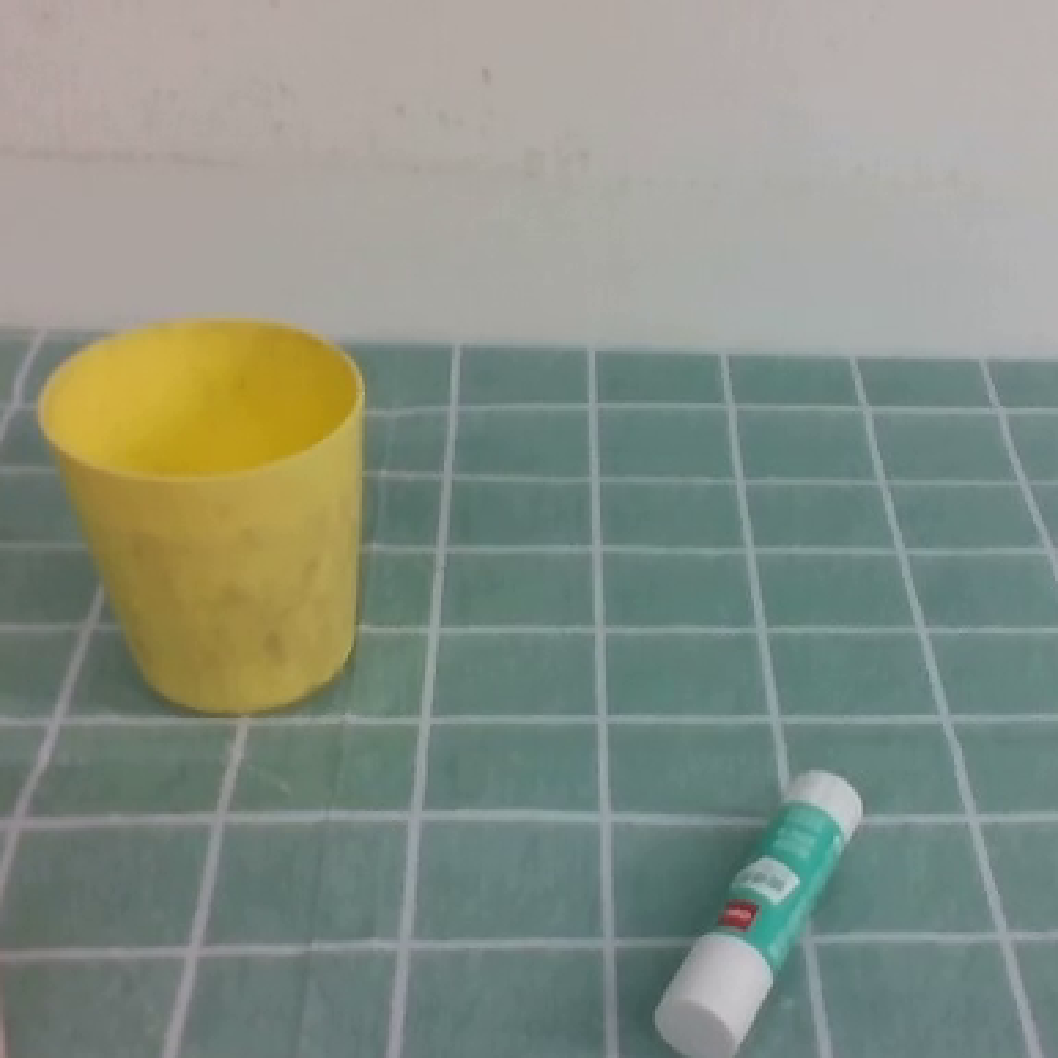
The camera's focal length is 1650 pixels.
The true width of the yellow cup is 7.1 cm.
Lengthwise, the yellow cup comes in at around 10.8 cm.
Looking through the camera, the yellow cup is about 41.5 cm away.
